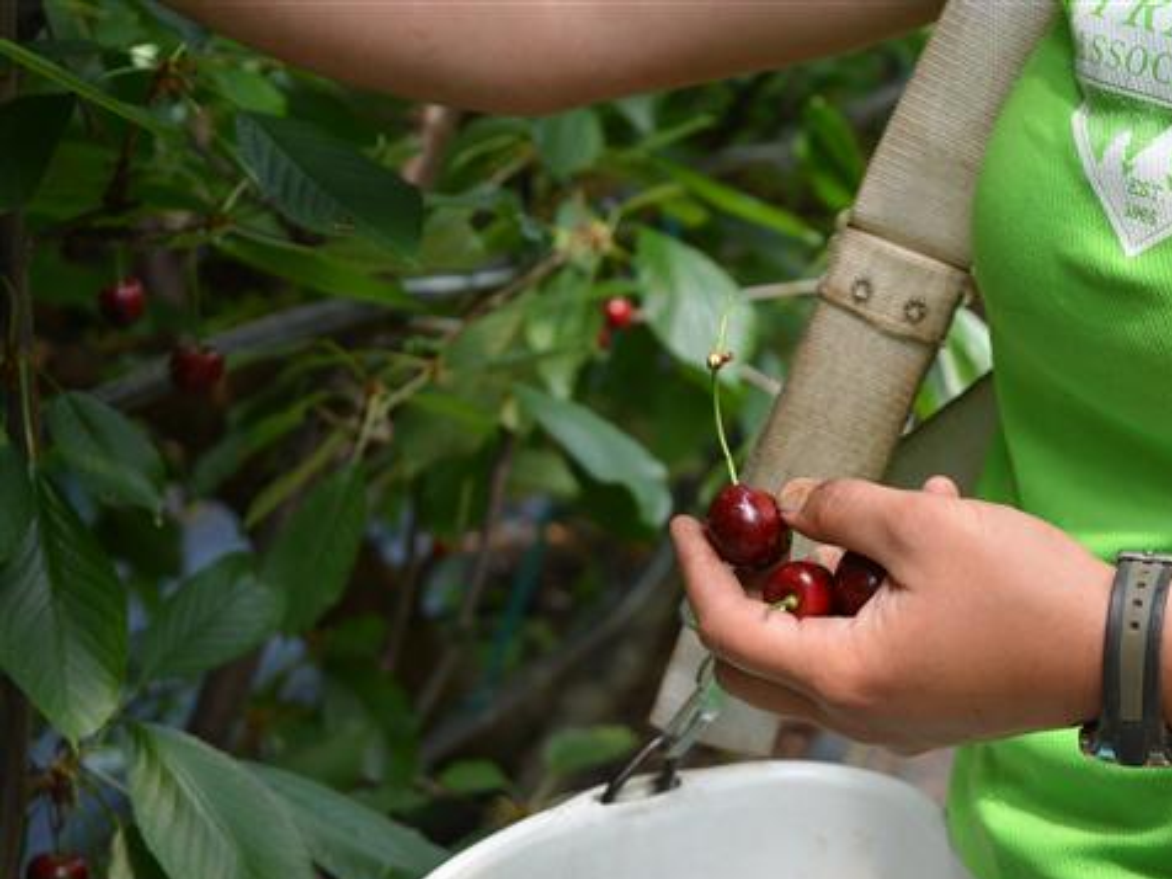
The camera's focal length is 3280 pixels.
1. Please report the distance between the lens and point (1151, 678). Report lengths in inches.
37in.
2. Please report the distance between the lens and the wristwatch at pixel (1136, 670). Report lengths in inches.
37in.
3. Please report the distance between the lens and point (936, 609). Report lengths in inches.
38in.
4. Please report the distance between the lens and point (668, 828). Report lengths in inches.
46in.
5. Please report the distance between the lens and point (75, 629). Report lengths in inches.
47in.
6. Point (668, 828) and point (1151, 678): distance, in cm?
27cm.
